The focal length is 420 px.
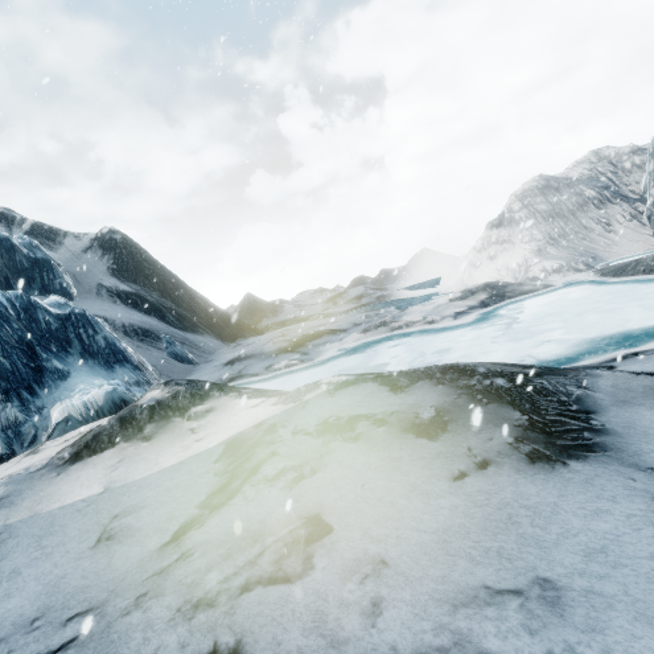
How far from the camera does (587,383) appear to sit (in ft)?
20.0

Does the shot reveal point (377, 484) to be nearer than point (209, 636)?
No

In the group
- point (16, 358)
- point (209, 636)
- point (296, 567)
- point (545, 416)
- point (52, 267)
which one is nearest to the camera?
point (209, 636)

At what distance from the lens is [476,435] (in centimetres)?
480

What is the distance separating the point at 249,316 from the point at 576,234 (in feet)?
98.5

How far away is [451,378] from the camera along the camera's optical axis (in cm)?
615

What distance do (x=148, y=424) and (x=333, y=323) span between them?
1815cm

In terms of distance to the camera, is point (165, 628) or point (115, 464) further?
point (115, 464)

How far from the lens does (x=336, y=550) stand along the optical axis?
3.39m

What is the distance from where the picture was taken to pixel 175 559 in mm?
3819

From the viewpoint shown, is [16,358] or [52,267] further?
[52,267]

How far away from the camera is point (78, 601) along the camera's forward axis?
3660mm

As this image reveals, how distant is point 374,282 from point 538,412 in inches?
2346

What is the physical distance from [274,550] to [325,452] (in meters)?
1.75

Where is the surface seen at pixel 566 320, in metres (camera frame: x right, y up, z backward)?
(6.63, 0.11, -12.46)

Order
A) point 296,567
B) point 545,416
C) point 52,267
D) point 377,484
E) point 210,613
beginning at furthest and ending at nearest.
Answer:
point 52,267
point 545,416
point 377,484
point 296,567
point 210,613

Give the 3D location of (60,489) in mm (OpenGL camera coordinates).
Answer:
(-4668, -2850, -6833)

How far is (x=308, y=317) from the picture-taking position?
35106mm

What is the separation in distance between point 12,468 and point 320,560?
31.4 ft

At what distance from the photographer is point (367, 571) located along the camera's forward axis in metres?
3.09

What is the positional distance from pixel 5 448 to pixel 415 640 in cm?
1282

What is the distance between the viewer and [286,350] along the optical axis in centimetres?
1776

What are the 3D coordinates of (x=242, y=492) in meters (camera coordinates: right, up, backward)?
(-1.00, -1.95, -4.77)
